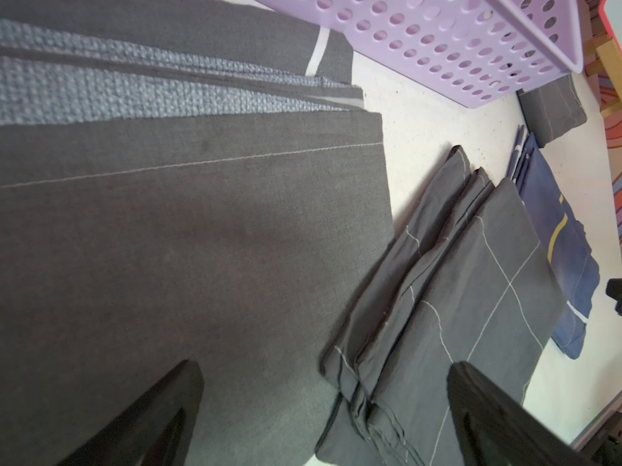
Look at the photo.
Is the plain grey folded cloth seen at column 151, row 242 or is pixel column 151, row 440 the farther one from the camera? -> The plain grey folded cloth seen at column 151, row 242, I'd say.
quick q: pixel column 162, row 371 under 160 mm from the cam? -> Yes
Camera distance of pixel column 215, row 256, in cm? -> 13.2 cm from the camera.
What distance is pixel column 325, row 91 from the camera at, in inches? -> It's roughly 6.8 in from the lens.
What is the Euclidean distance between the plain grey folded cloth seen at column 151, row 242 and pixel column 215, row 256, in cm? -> The distance is about 2.8 cm.
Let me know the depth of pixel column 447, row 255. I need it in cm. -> About 20.6 cm from the camera.
